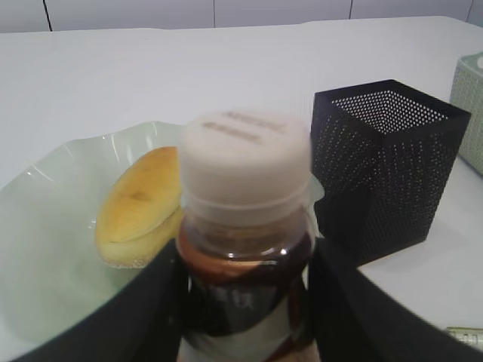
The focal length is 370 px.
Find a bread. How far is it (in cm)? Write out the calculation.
Position in the image: (139, 215)
Edge pixels: (102, 207), (179, 207)
Span in the image = 179 − 102 = 77 px
Physical span ≈ 4.7 cm
Distance from the camera = focal length × physical span / span in the image = 370 × 4.7 / 77 = 22.6 cm
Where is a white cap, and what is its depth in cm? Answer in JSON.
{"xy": [245, 160], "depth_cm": 8.5}
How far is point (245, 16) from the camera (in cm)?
102.3
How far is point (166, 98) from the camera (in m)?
0.528
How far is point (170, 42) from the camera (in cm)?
77.1
